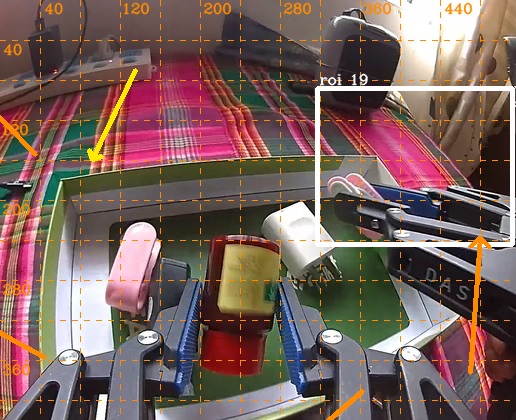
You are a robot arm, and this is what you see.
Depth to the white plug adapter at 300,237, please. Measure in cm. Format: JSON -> {"value_cm": 16.0}
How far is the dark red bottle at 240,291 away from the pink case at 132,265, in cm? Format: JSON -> {"value_cm": 6.0}
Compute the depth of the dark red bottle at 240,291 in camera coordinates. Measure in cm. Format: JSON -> {"value_cm": 9.9}
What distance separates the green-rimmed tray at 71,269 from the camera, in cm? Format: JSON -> {"value_cm": 13.1}
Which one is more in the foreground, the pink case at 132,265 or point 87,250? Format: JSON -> {"value": "pink case at 132,265"}
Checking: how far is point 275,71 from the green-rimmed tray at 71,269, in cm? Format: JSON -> {"value_cm": 39.9}
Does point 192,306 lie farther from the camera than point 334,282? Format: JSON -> {"value": false}
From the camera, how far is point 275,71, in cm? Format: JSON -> {"value_cm": 39.7}
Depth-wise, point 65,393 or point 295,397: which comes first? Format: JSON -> {"value": "point 65,393"}
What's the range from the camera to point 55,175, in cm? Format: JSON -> {"value_cm": 17.4}
